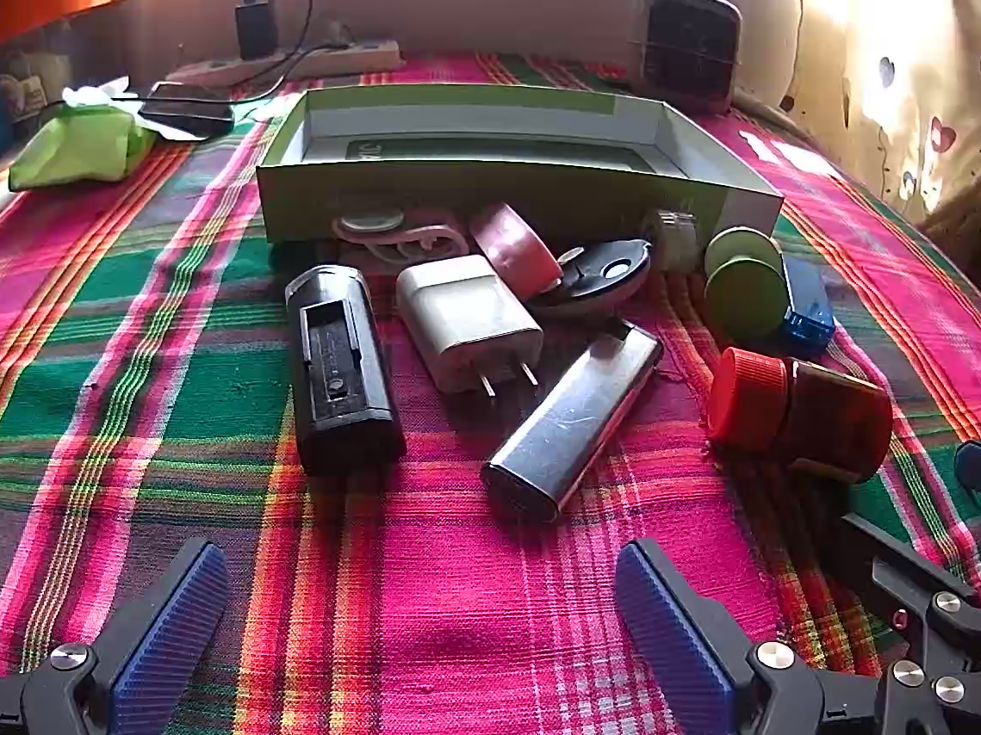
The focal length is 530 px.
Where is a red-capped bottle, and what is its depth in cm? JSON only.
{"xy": [828, 423], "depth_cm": 11.6}
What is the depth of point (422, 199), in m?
0.200
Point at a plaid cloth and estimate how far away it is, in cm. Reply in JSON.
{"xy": [421, 726], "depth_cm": 9.3}
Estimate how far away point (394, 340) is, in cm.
17.2
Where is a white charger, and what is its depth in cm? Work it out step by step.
Pixel: (474, 334)
Edge pixels: (421, 353), (520, 302)
Size in the image = sqrt((520 - 421)^2 + (353 - 302)^2) = 111 px
Actual size ≈ 3.3 cm
Distance from the camera = focal length * actual size / size in the image = 530 * 3.3 / 111 = 15.8 cm
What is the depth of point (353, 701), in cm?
9.6
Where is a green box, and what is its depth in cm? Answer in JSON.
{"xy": [550, 132], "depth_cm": 31.1}
